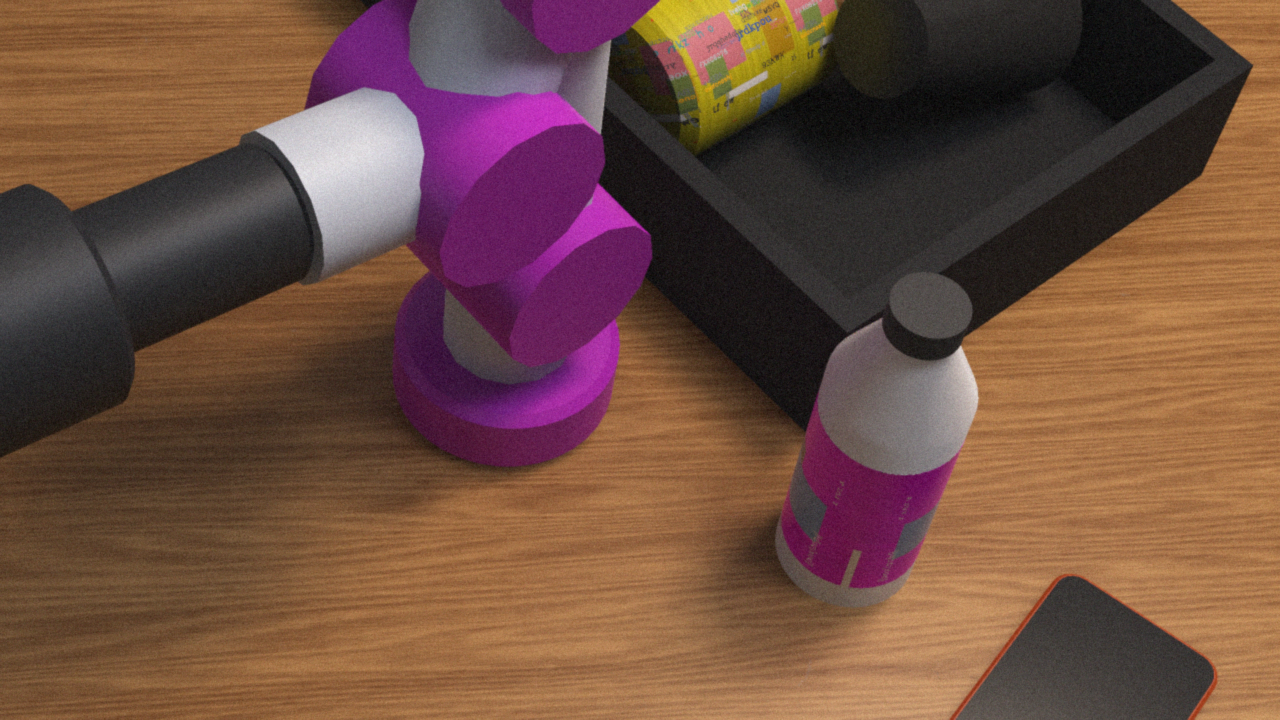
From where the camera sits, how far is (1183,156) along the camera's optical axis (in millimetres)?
1050

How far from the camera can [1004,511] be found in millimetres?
956

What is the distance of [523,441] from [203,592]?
14.0cm

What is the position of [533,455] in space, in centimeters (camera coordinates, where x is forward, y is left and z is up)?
(93.2, 4.4, -3.9)

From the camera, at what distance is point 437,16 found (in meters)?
0.74

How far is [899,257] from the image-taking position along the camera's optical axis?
3.380 feet

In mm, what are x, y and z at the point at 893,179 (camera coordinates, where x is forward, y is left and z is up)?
(1059, -118, 84)

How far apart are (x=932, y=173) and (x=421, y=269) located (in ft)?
0.81

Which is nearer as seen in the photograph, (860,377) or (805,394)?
(860,377)

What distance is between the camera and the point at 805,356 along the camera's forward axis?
0.94 m

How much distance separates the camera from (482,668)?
2.894 feet

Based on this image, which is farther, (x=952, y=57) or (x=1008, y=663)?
(x=952, y=57)

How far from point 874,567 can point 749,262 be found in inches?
5.40

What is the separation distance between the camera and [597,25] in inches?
29.38

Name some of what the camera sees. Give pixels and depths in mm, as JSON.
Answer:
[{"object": "bottle", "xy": [880, 447], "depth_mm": 832}]

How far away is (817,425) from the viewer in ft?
2.81

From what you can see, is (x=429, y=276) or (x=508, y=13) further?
(x=429, y=276)

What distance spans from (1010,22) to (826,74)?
87 millimetres
